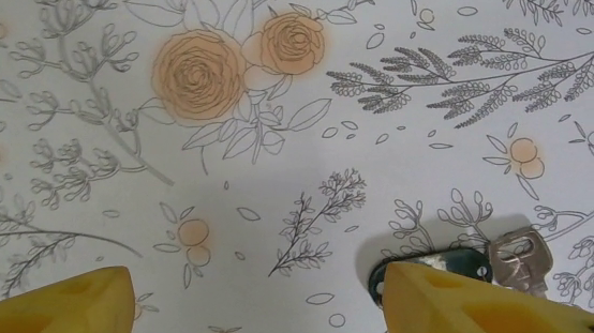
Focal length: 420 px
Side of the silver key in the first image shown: right.
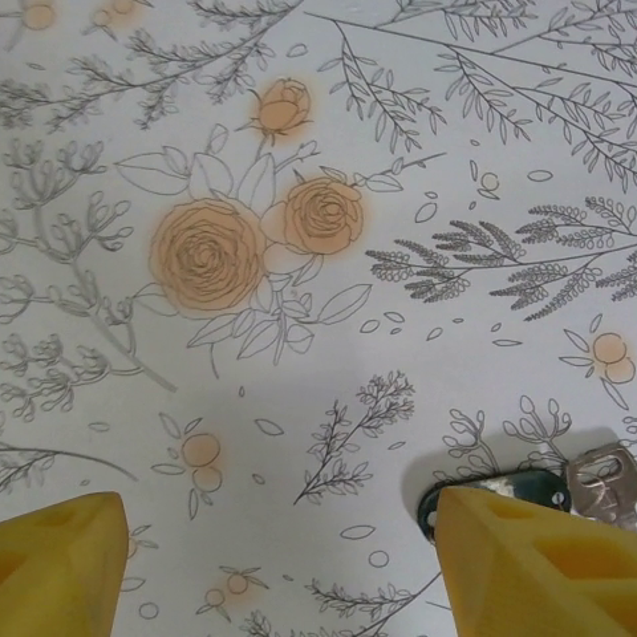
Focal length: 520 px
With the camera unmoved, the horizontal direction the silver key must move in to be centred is left.
